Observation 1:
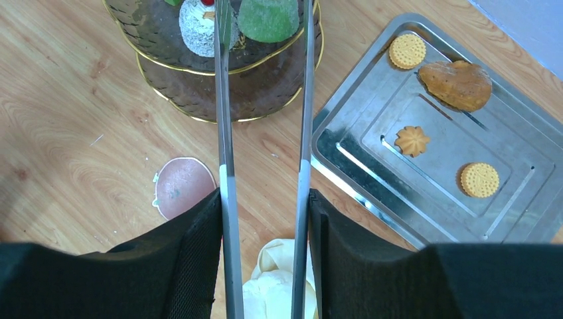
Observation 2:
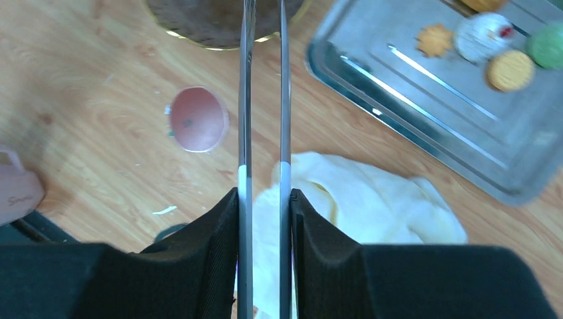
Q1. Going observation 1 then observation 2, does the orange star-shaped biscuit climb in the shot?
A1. yes

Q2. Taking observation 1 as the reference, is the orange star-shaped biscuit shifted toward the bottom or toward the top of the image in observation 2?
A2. toward the top

